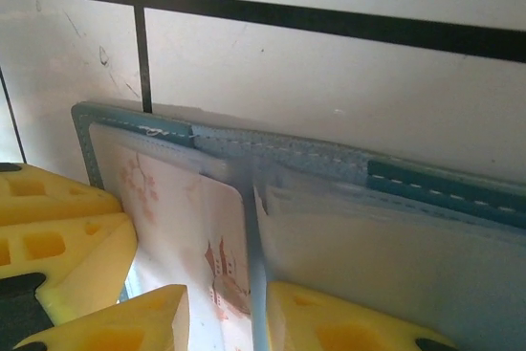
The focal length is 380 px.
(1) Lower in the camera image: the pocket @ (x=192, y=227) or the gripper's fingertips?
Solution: The gripper's fingertips are lower in the camera image.
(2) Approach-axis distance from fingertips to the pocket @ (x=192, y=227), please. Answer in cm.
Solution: I'd say 1.3 centimeters.
